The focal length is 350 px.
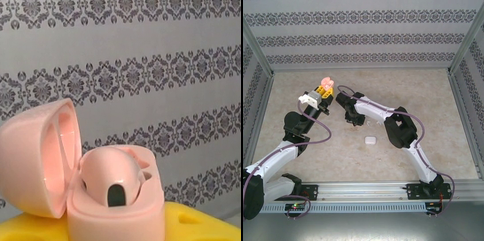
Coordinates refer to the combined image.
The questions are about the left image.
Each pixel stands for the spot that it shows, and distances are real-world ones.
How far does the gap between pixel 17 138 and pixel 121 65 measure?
22.60 inches

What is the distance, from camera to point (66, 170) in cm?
8.3

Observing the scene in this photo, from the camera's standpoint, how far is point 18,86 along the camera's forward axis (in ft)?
1.767

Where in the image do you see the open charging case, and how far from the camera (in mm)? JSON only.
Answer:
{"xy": [115, 233], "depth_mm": 65}

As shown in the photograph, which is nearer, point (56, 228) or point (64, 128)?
point (56, 228)

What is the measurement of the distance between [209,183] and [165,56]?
308 millimetres

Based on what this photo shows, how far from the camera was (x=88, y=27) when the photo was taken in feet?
1.937

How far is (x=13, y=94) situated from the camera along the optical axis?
0.536m

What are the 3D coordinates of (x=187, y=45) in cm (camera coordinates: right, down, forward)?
(13.8, -15.5, 71.3)

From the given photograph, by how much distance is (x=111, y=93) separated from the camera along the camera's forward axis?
63.0 cm

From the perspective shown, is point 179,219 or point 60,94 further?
point 60,94

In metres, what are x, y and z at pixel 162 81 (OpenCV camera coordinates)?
(0.083, -0.079, 0.690)

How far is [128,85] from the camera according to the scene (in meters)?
0.647

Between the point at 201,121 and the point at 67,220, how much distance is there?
2.337 feet

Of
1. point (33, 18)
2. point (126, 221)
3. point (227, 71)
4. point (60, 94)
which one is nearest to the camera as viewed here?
point (126, 221)

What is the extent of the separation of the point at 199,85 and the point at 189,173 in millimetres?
188

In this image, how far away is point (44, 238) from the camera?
71 millimetres

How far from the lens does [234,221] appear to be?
0.767 meters
